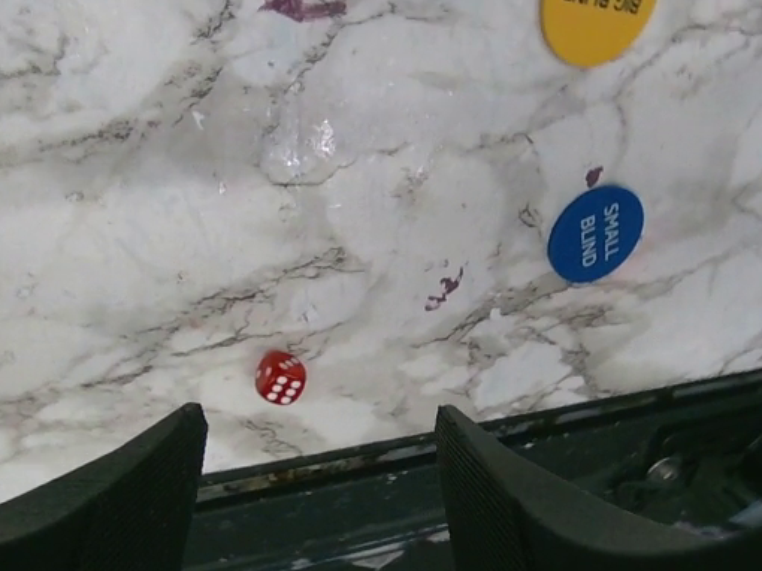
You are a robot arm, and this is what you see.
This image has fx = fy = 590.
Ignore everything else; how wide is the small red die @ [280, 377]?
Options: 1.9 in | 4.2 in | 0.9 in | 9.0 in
0.9 in
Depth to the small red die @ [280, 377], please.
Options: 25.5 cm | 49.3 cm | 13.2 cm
25.5 cm
